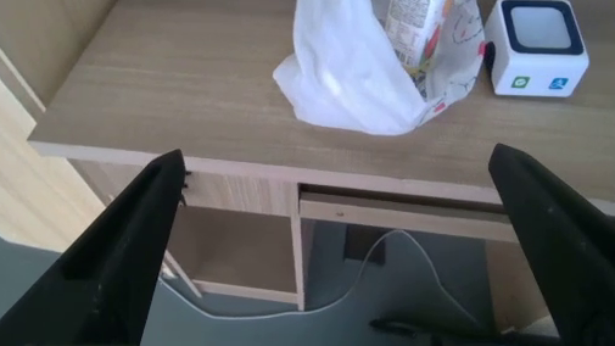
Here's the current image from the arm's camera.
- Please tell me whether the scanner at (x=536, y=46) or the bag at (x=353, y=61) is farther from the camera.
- The scanner
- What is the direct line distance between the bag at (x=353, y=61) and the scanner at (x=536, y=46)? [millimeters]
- 226 millimeters
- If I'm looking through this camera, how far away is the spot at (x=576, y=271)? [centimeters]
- 9.0 centimeters
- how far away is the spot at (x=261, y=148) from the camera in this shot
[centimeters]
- 44.9 centimeters
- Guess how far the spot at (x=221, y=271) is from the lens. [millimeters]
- 963 millimeters
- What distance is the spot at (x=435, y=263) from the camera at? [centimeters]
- 109.8 centimeters
